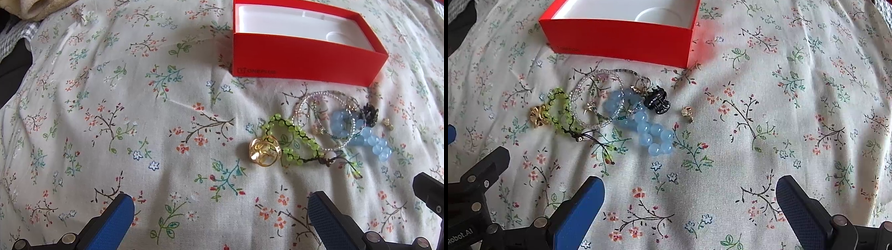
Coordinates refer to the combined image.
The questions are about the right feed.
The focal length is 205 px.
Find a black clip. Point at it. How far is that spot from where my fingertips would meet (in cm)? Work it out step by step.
Where the fingertips would meet: pixel (694, 175), depth ≈ 12.9 cm
Black clip: pixel (657, 101), depth ≈ 19.1 cm
Forward = object depth - fingertip depth = 19.1 - 12.9 = 6.2 cm
Right of the fingertips ≈ -3.5 cm
Down from the fingertips ≈ -5.4 cm
Total distance = √(forward² + right² + down²) = √(6.2² + (-3.5)² + (-5.4)²) = 8.9 cm
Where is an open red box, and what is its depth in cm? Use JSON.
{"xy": [619, 41], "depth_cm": 18.9}
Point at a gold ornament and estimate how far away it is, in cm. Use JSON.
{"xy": [538, 116], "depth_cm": 17.4}
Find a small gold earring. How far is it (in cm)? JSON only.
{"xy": [687, 112], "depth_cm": 19.6}
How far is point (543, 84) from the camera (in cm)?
19.1
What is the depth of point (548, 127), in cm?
17.7
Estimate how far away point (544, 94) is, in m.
0.188
